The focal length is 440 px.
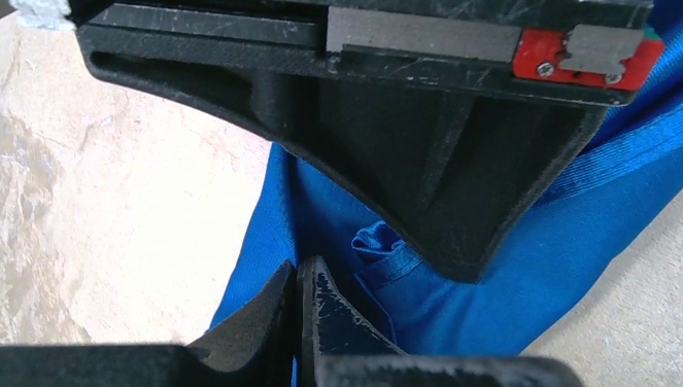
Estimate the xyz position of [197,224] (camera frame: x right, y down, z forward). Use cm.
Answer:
(-6.7, 1.5, 20.4)

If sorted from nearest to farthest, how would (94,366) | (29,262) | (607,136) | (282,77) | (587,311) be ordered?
(94,366), (282,77), (607,136), (587,311), (29,262)

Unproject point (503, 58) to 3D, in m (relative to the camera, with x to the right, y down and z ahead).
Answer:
(0.024, -0.021, 0.068)

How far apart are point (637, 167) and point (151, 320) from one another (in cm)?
21.4

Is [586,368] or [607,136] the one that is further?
[586,368]

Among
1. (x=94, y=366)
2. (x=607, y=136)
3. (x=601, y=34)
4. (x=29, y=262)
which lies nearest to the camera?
(x=94, y=366)

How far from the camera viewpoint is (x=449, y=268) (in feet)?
0.43

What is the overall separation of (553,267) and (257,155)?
119 millimetres

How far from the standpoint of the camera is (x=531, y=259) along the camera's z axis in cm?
13.6

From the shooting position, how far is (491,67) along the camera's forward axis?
0.07m

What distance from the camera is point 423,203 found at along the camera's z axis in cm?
11.6

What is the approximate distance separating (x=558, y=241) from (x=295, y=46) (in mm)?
99

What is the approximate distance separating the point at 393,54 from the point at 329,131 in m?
0.04

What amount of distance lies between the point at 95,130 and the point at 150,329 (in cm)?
10.8

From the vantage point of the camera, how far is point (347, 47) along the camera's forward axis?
6.9cm

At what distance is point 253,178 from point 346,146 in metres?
0.09

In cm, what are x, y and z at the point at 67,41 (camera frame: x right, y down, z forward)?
(-14.9, -8.3, 23.3)

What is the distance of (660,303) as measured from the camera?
5.23 inches

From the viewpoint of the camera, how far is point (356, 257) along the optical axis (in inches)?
6.11

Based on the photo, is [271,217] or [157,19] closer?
[157,19]

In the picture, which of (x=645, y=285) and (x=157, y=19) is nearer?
(x=157, y=19)

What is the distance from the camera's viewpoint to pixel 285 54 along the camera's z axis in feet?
0.25

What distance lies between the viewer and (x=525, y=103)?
9.0 cm
